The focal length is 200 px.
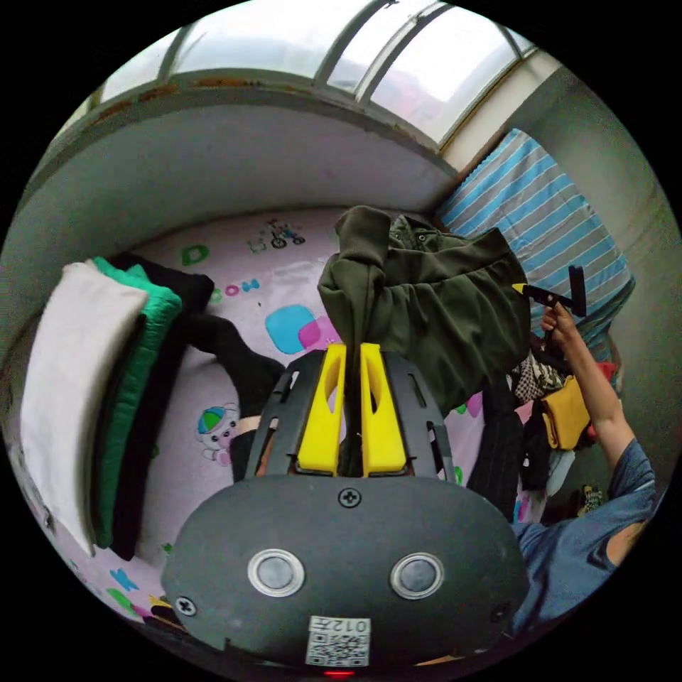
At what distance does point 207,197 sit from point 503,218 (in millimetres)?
1394

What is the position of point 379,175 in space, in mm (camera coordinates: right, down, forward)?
(163, -814, 728)

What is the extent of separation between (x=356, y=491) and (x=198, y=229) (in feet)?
2.80

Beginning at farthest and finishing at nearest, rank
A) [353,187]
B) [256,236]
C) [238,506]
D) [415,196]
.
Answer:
1. [415,196]
2. [353,187]
3. [256,236]
4. [238,506]

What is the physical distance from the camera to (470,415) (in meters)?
0.67

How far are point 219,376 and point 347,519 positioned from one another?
0.47 m

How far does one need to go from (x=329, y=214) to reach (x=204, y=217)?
553mm

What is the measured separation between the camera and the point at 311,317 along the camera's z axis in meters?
0.57

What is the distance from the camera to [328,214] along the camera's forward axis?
81.4 centimetres

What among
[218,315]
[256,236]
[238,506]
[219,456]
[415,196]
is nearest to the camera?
[238,506]

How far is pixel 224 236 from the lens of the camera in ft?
1.82

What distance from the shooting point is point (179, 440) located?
0.32 meters

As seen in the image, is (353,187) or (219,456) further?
(353,187)

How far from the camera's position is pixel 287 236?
658 millimetres

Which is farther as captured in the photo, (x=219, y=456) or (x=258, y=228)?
(x=258, y=228)

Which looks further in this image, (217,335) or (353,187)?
(353,187)

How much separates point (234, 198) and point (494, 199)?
1.28 meters

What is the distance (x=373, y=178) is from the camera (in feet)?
2.42

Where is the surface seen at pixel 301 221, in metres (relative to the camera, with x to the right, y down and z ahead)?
(-0.184, -0.527, 0.725)

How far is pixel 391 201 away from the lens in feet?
3.17

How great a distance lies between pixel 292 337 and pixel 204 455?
0.36 m

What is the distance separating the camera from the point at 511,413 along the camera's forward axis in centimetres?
60.5

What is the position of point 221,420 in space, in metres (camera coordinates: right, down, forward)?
(-0.272, 0.161, 0.368)
